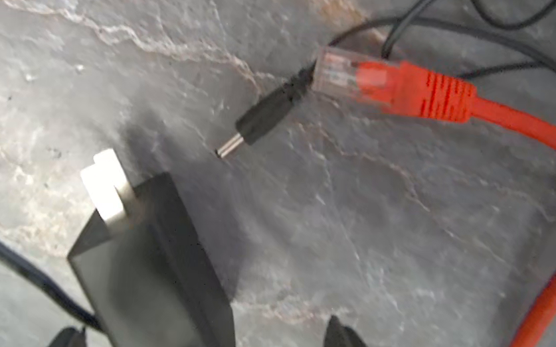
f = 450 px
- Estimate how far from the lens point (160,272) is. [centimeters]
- 11.3 centimetres
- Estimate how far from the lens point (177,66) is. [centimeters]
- 13.0 centimetres
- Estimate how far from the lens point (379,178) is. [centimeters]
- 15.0 centimetres
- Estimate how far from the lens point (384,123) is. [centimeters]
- 14.5 centimetres
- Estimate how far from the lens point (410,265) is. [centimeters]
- 16.0 centimetres
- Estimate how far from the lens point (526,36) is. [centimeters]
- 14.3 centimetres
